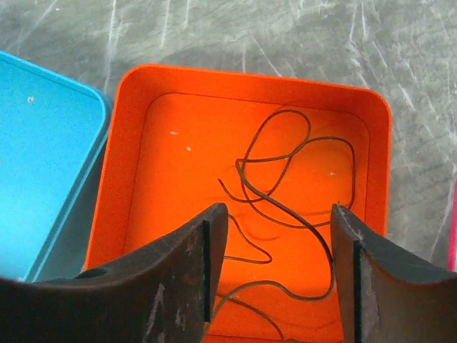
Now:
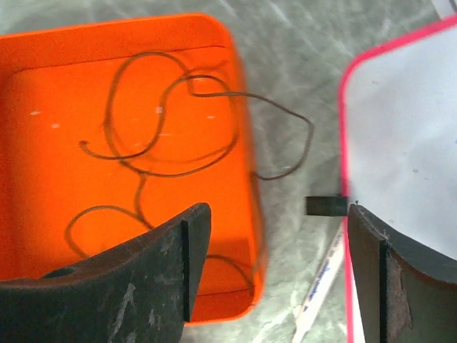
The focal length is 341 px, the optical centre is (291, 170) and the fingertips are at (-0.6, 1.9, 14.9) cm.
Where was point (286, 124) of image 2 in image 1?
[397, 195]
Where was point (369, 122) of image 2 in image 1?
out of view
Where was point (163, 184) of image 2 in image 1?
[281, 232]
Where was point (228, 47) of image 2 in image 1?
[377, 121]
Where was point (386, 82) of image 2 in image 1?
out of view
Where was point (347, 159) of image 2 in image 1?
out of view
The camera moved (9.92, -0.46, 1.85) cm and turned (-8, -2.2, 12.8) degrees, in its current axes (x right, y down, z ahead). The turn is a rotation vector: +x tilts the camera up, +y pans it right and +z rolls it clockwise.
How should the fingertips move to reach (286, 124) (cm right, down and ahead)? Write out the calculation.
Same point in image 1: (397, 195)
Lens distortion: small
Corrected for the turn = (397, 195) rotated by (8, 2.2, -12.8) degrees = (410, 122)
Disparity in x = 410 − 286 = 124 px
Pixels from centre = 410 − 291 = 119 px
Depth = (focal length × move right − pixels from centre × move ahead) / disparity = (341 × 9.92 − 119 × 1.85) / 124 = (3382.72 − 220.15) / 124 = 3162.57 / 124 = 25.5 cm
Right of the camera = (x − centre x) × depth / focal length = (286 − 291) × 25.5 / 341 = -0.4 cm
Down from the camera = (y − centre y) × depth / focal length = (124 − 170) × 25.5 / 341 = -3.4 cm
Offset = (right, down, depth) − fingertips = (-0.4, -3.4, 25.5) − (-0.6, 1.9, 14.9) = (0.2, -5.3, 10.6) cm
Between the fingers? no
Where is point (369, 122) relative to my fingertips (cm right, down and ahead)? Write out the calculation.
Same point in image 1: out of view, so can't triangulate
Depth by eye ≈ 21.5 cm
Right of the camera = (x − centre x) × depth / focal length = (369 − 291) × 21.5 / 341 = 4.9 cm
Down from the camera = (y − centre y) × depth / focal length = (122 − 170) × 21.5 / 341 = -3.0 cm
Offset = (right, down, depth) − fingertips = (4.9, -3.0, 21.5) − (-0.6, 1.9, 14.9) = (5.5, -4.9, 6.6) cm
Between the fingers? no
